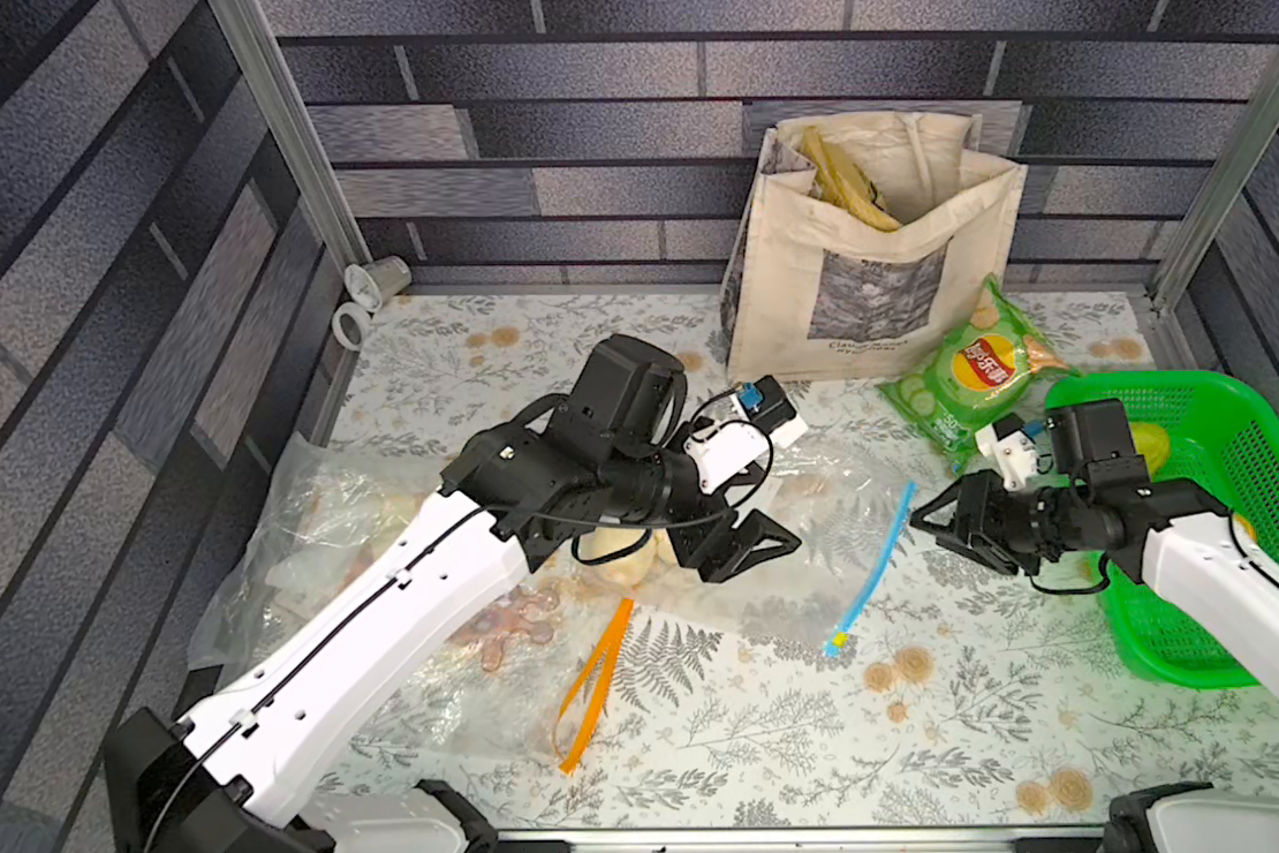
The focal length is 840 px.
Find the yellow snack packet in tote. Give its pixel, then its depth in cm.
(842, 181), 96.7 cm
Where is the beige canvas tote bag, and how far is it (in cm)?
(815, 295), 101.0 cm
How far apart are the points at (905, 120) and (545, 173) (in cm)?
47.4
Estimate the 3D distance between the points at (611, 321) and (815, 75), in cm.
43.7
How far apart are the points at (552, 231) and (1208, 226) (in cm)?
91.8
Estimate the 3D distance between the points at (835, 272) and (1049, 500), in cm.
35.9
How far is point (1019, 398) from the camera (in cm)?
99.0
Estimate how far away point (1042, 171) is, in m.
1.121
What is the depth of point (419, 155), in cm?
109.3
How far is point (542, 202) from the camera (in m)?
1.160
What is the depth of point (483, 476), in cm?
50.8
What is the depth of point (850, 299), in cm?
98.6
